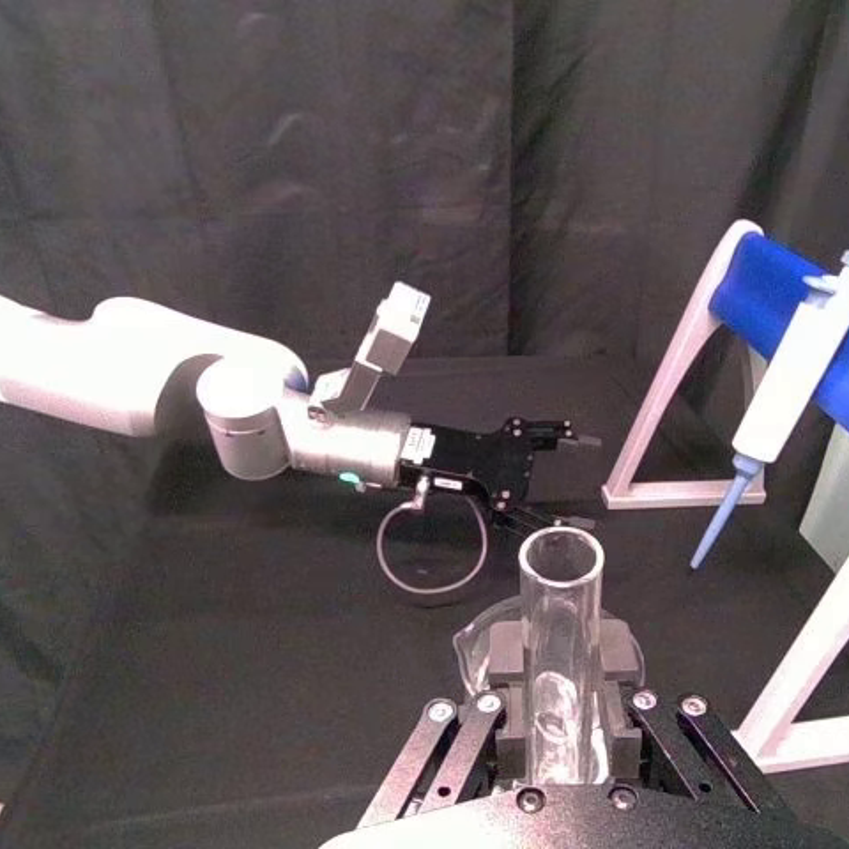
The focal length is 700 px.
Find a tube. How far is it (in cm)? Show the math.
Pixel: (561, 558)
Endpoints: (524, 656), (598, 656)
Size in pixels = 598 - 524 = 74 px
Real size: about 1.8 cm
Distance = focal length * real size / size in pixels = 700 * 1.8 / 74 = 17.0 cm
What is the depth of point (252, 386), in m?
0.498
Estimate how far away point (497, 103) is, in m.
0.793
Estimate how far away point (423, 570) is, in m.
0.579
